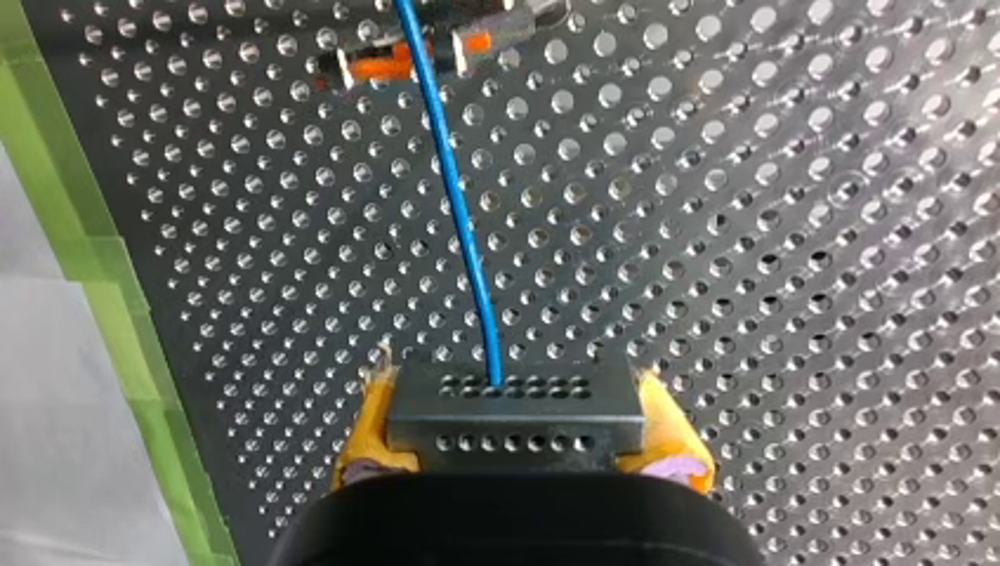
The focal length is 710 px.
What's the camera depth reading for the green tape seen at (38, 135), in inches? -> 14.7
